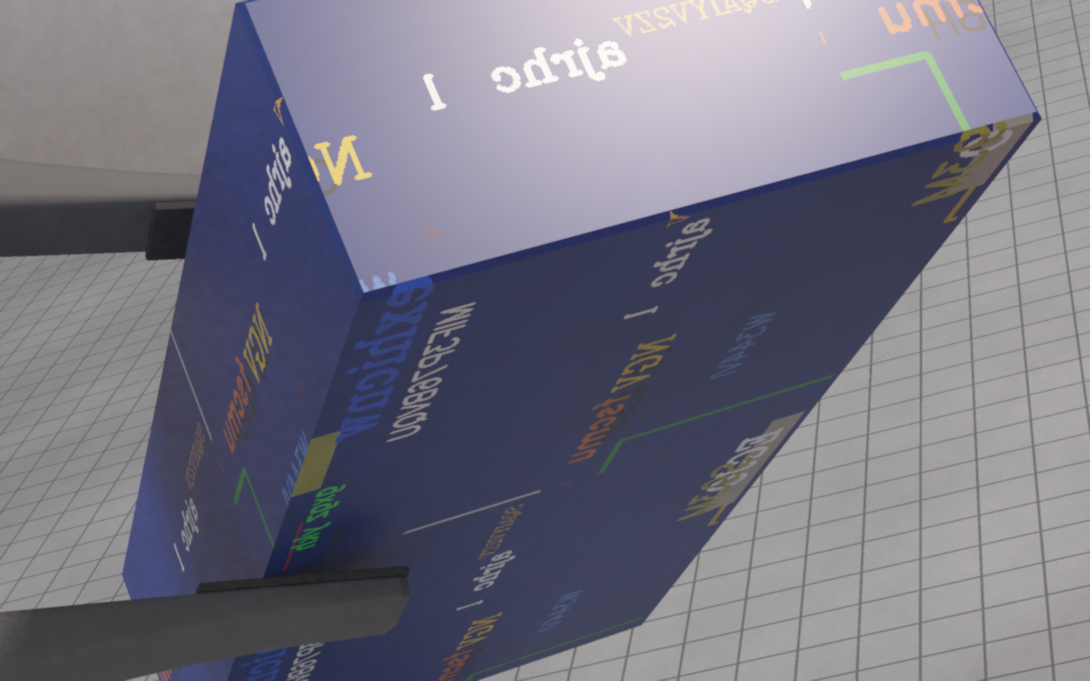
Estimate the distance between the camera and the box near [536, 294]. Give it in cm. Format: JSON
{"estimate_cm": 28.1}
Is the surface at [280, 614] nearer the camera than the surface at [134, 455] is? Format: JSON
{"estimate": true}
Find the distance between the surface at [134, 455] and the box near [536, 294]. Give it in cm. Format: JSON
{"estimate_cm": 47.5}
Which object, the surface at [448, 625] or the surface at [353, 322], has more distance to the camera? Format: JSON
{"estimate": "surface at [448, 625]"}
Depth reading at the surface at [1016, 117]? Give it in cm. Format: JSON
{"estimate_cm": 29.2}
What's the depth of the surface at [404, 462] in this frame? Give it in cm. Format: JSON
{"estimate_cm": 31.7}
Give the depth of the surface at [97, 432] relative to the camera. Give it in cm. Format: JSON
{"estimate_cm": 76.8}
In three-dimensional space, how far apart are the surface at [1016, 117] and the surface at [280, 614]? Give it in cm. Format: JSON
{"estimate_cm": 12.3}
